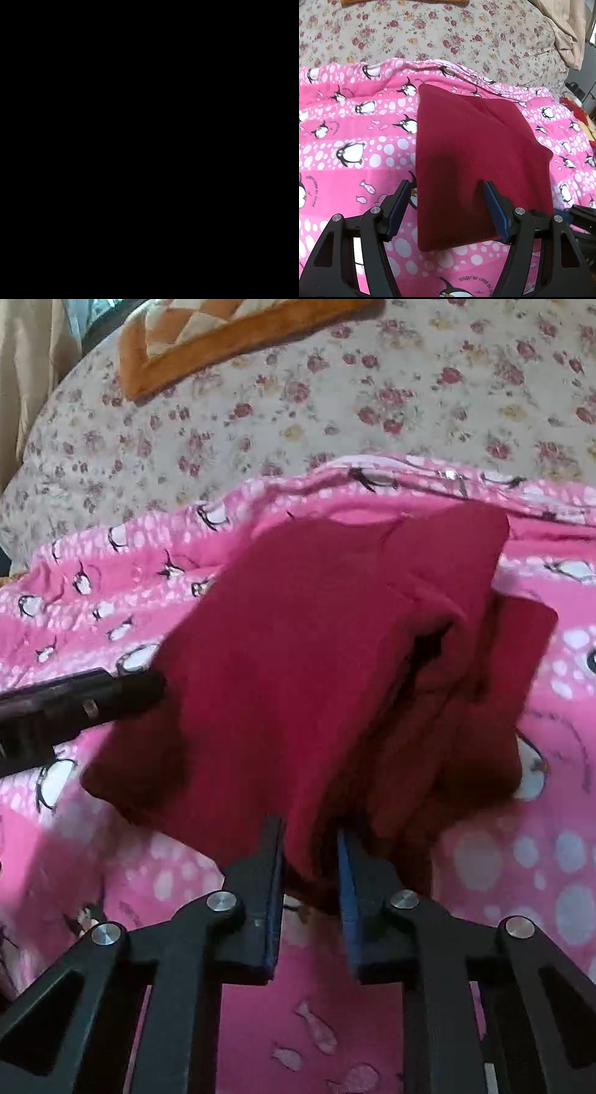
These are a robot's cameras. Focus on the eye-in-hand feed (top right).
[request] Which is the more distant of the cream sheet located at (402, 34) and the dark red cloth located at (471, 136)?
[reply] the cream sheet
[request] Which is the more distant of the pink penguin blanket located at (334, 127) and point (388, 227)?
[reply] the pink penguin blanket located at (334, 127)
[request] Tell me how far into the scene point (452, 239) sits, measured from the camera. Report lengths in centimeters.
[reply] 10.7 cm
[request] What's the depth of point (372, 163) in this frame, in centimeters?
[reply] 17.2 cm
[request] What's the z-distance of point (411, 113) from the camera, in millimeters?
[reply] 274 mm
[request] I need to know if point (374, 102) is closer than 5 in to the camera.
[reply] no
